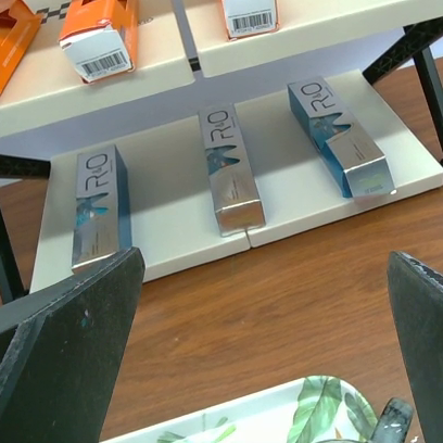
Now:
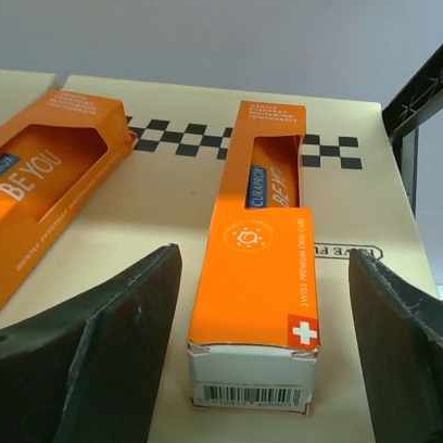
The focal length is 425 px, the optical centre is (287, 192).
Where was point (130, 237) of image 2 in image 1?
out of view
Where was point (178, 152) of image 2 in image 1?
out of view
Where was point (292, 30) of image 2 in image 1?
out of view
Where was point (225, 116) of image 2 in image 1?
out of view
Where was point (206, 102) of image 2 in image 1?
out of view
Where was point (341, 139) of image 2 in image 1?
out of view
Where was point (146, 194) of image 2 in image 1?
out of view
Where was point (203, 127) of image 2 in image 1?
out of view
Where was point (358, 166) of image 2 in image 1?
out of view
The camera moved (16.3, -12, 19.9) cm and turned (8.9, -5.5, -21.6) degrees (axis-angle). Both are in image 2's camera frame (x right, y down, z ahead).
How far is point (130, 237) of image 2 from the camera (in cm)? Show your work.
Same point in image 1: out of view, so can't triangulate
Depth ≈ 18.6 cm
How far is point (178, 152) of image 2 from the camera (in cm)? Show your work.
Same point in image 1: out of view, so can't triangulate
Depth ≈ 24.8 cm
